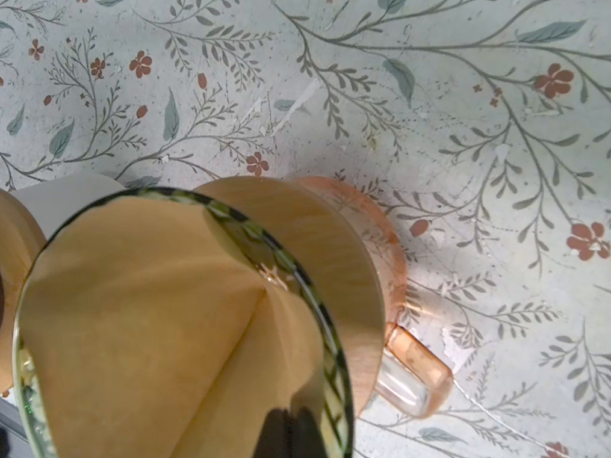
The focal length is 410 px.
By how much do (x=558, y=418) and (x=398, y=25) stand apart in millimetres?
211

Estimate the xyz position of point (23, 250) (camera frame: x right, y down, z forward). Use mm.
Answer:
(-128, 9, 181)

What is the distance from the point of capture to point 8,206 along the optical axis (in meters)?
0.19

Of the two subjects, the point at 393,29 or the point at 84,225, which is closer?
the point at 84,225

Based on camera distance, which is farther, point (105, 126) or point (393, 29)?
point (105, 126)

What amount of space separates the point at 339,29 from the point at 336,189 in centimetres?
8.6

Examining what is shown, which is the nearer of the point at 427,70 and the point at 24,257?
the point at 24,257

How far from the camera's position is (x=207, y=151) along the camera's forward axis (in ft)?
0.84

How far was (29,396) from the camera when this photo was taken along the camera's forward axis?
11.3 centimetres

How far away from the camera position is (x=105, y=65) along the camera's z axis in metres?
0.27

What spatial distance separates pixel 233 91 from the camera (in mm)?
248

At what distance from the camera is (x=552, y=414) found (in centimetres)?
22.0

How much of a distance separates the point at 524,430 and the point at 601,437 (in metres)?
0.04

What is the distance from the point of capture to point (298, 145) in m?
0.24

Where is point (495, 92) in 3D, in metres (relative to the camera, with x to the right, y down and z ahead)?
(0.097, -0.067, 0.208)

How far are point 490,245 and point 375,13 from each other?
13.4 cm

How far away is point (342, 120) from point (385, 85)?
30 mm

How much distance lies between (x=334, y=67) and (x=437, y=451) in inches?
8.36

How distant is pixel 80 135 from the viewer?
283mm

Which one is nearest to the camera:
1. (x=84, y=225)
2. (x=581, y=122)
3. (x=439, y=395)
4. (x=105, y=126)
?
(x=84, y=225)

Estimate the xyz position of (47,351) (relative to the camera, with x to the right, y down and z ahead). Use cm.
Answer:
(-7.1, 3.1, 11.2)

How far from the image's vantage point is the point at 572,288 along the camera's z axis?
0.21m

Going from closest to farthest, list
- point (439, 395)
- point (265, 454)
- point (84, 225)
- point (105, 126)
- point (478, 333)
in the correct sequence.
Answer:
point (265, 454), point (84, 225), point (439, 395), point (478, 333), point (105, 126)
